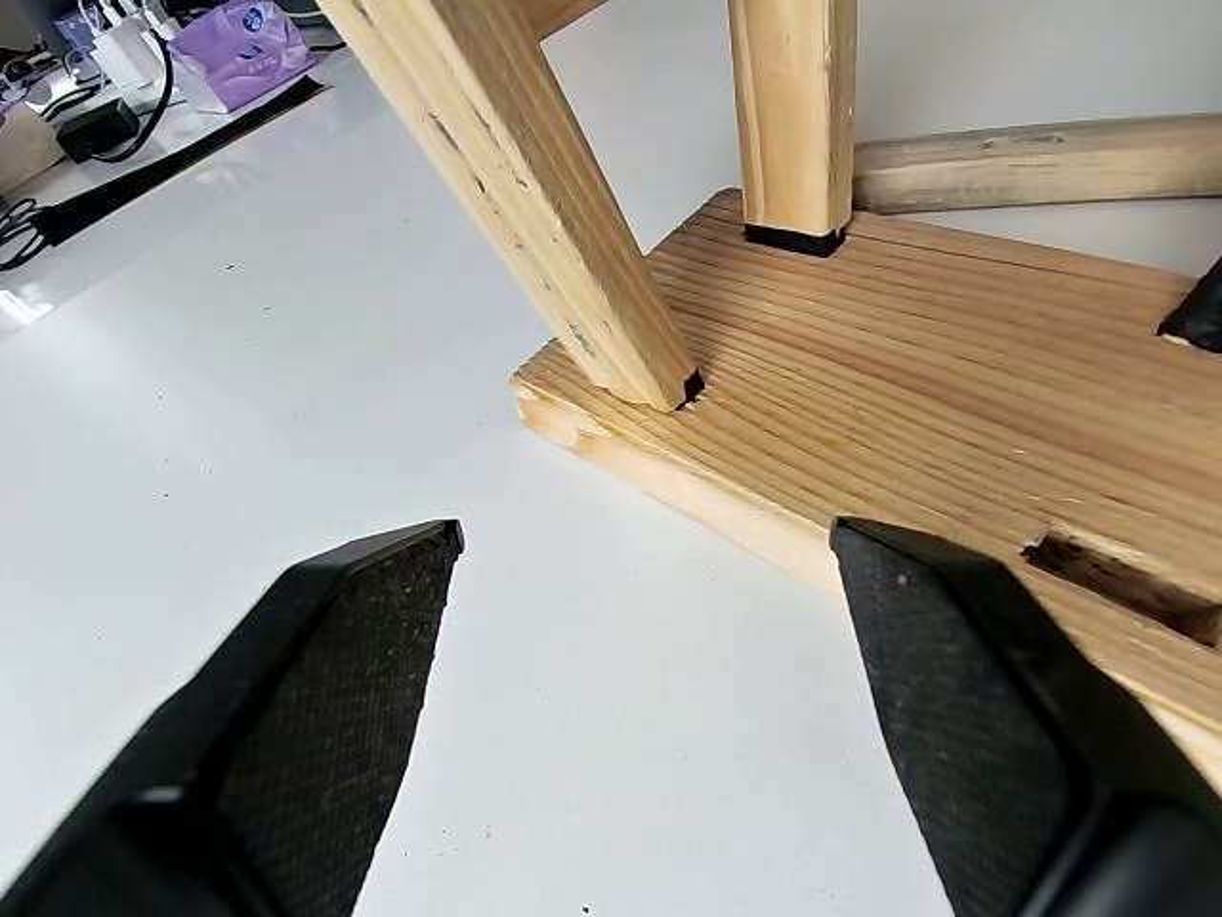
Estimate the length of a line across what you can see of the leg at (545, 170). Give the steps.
Physical span: about 3.3 cm
Edge pixels: (478, 219), (585, 142)
Span in pixels = sqrt((585 - 478)^2 + (219 - 142)^2) = 132 px
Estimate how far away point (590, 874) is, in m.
0.137
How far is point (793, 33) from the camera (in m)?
0.177
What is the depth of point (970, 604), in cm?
6.4
